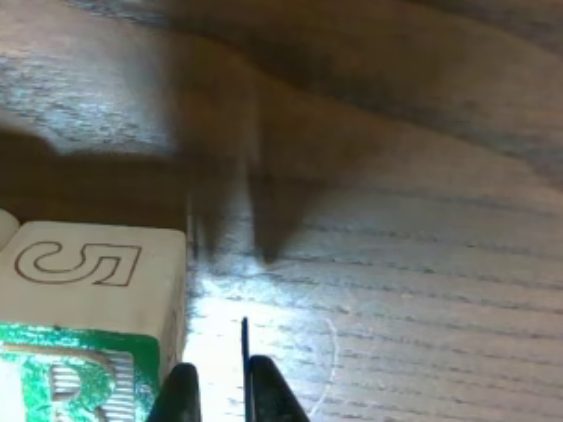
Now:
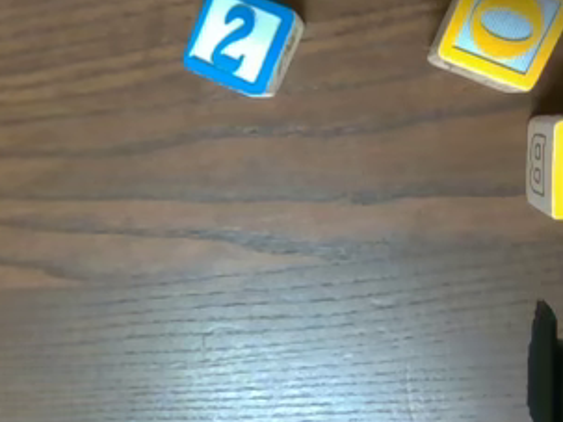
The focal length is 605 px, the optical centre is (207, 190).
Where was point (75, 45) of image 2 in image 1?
out of view
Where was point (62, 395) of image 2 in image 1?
[422, 419]
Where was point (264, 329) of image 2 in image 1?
out of view
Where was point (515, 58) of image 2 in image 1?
out of view
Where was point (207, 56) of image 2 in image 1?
out of view
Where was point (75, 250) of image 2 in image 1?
out of view
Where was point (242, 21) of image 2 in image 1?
out of view
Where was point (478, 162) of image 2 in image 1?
out of view
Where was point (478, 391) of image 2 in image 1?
out of view
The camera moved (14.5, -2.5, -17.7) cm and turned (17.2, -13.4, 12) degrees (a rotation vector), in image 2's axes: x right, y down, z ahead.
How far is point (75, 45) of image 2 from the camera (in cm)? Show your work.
Match in image 1: out of view, so can't triangulate
Estimated depth ~ 24.1 cm
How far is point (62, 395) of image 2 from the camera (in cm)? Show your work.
Match in image 1: (422, 419)
Lens distortion: small
Corrected for the turn = (422, 419) rotated by (-17.2, 13.4, -12) degrees = (746, 628)
Shift in x = 746 - 62 = 684 px
Pixels from centre = 746 - 207 = 539 px
Depth = (focal length * move right - pixels from centre * move ahead) / shift = (605 * 14.5 - 539 * (-17.7)) / 684 = (8772.5 - (-9540.3)) / 684 = 18312.8 / 684 = 26.8 cm
